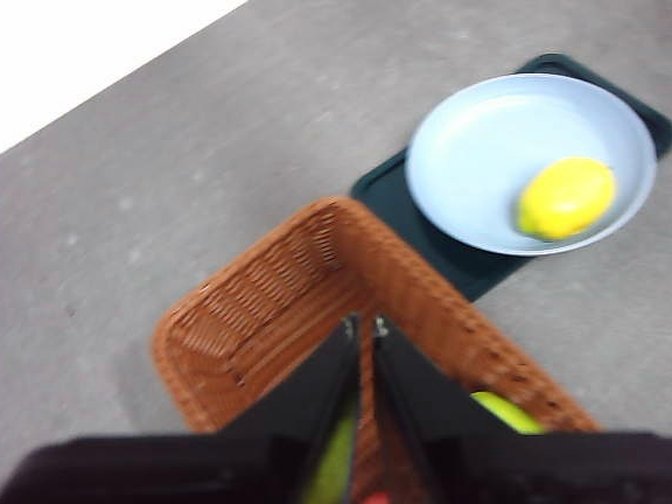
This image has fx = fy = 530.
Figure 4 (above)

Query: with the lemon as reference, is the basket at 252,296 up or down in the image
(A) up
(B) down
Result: B
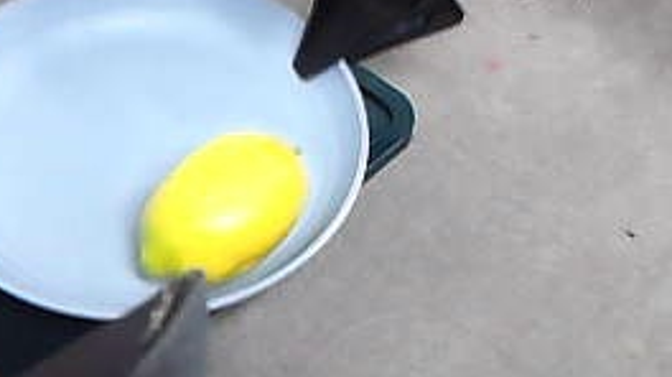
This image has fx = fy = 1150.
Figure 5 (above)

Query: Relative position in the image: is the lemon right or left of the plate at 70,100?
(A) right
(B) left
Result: A
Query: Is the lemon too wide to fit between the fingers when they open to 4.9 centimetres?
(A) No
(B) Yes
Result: B
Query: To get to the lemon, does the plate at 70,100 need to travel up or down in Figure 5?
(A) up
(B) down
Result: B
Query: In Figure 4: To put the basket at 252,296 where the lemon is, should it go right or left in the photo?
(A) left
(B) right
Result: B
